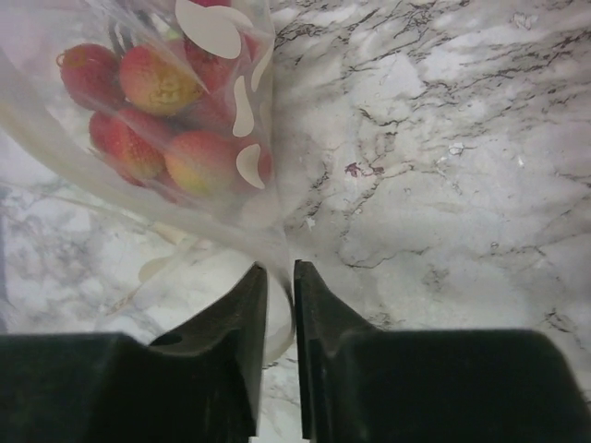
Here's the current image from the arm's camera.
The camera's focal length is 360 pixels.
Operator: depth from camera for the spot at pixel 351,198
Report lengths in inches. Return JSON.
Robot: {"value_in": 9.1}
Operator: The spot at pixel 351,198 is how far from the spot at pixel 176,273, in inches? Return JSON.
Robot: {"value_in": 6.9}
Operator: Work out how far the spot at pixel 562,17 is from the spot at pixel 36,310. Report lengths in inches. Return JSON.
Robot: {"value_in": 22.8}
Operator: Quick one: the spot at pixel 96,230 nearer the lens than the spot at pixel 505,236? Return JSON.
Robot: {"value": false}
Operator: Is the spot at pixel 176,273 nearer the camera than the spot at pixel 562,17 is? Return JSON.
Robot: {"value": false}
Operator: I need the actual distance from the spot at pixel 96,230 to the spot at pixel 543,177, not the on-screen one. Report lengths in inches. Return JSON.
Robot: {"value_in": 15.4}
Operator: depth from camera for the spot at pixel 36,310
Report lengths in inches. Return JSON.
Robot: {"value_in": 17.9}
